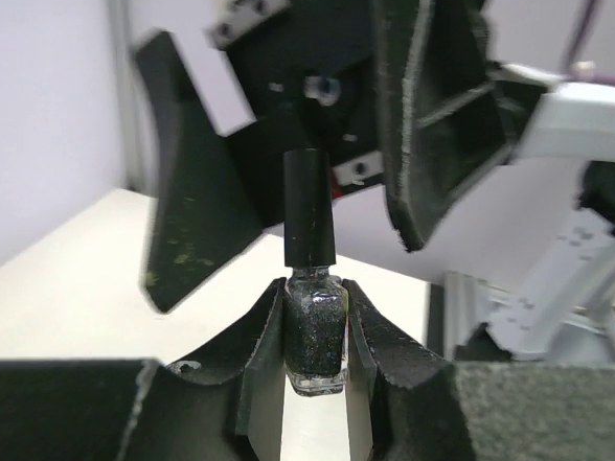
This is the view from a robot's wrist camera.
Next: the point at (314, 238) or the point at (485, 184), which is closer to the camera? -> the point at (314, 238)
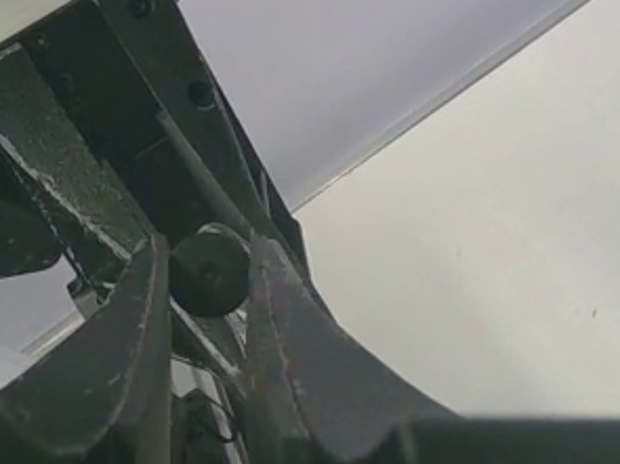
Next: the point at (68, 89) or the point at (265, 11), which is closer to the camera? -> the point at (68, 89)
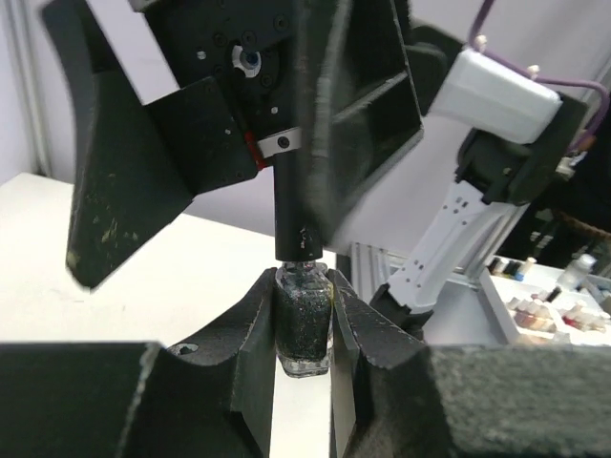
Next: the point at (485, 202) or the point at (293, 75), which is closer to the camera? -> the point at (293, 75)
